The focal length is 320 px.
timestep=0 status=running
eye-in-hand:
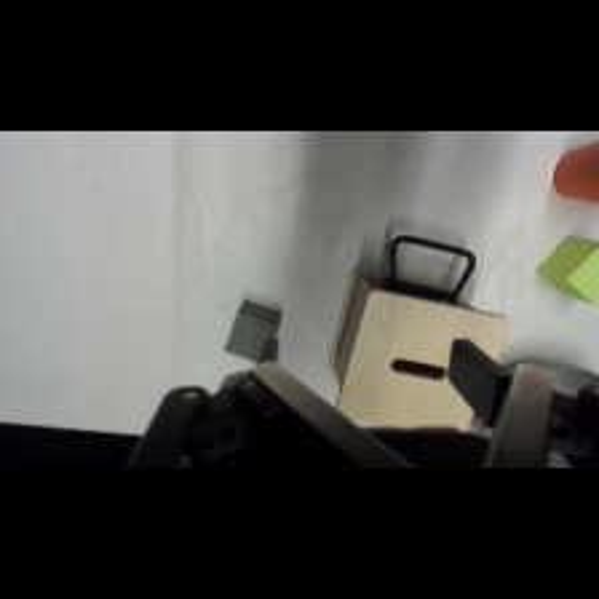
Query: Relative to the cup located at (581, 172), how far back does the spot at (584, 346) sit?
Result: ~10.6 centimeters.
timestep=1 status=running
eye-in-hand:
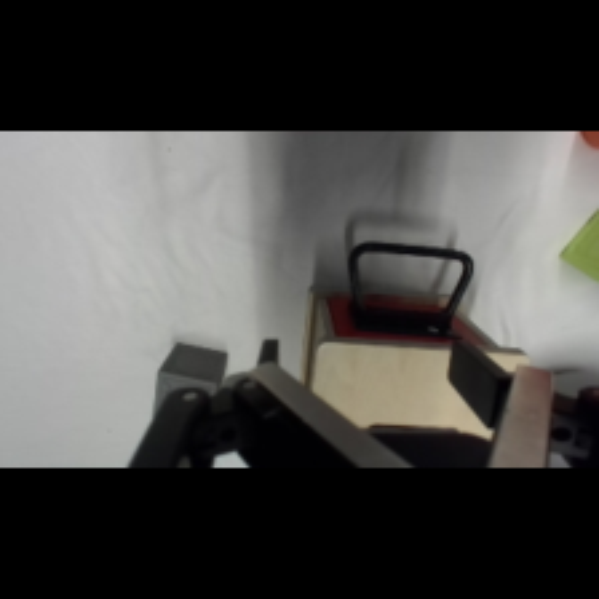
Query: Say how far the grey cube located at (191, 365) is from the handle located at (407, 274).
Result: ~23.2 centimeters.
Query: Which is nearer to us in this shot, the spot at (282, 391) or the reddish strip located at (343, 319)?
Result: The spot at (282, 391).
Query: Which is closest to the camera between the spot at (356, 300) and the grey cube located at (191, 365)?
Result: The spot at (356, 300).
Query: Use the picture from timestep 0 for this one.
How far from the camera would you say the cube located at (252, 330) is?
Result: ~40.3 centimeters.
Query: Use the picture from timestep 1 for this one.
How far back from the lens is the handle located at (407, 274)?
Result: ~32.1 centimeters.
